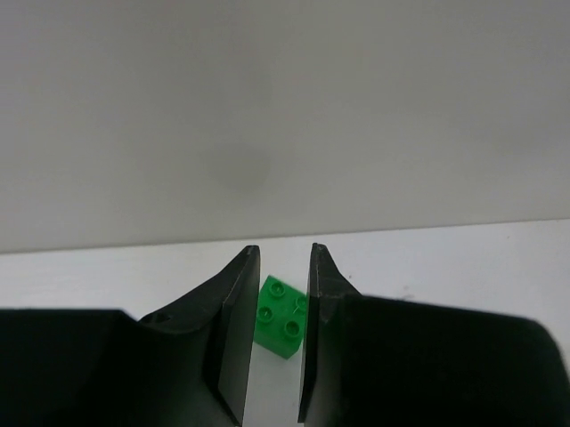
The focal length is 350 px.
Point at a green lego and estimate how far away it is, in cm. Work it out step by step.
Location: (281, 306)
Edge pixels: (276, 353), (285, 284)
Size in the image = sqrt((285 - 276)**2 + (353 - 284)**2) = 70 px
Actual size ~ 3.6 cm
Distance = focal length * actual size / size in the image = 350 * 3.6 / 70 = 18.0 cm
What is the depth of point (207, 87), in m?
0.127
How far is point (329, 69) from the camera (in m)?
0.133
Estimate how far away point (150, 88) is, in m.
0.122
